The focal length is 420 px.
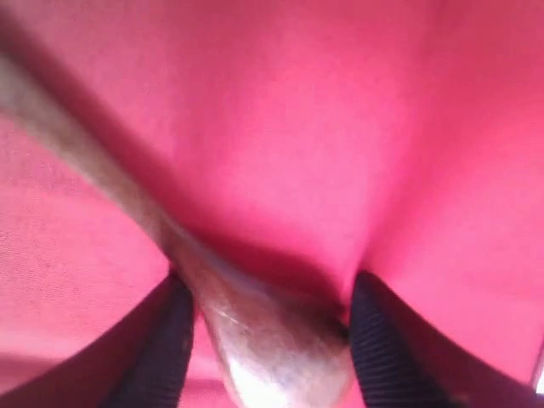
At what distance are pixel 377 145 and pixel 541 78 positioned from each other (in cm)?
4.4

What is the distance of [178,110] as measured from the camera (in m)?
0.10

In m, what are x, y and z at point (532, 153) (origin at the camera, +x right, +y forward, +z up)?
(0.071, 0.114, 0.009)

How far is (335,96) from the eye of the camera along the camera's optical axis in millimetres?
101

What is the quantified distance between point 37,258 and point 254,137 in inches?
2.50

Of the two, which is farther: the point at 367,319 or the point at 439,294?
the point at 439,294

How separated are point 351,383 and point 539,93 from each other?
0.298ft

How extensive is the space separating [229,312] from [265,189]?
0.106ft

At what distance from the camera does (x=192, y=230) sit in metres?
0.11

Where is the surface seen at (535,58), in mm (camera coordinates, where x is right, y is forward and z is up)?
(65, 104, 32)

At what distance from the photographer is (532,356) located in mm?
141

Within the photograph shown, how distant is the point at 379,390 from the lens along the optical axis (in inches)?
3.40

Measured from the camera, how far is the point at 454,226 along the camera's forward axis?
0.12m

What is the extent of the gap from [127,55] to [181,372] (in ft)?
0.24

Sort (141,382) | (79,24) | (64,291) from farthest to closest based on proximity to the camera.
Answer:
(64,291), (79,24), (141,382)

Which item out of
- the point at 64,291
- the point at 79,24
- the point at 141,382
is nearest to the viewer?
the point at 141,382

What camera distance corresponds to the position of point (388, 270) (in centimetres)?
12.0

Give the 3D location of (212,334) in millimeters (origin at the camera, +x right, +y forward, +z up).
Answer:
(-15, 109, -38)

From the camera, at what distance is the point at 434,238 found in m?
0.12

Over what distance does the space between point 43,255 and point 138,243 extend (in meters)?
0.02

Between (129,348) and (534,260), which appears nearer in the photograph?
(129,348)

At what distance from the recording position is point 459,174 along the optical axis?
11.3 centimetres

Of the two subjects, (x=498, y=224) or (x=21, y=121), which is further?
(x=498, y=224)
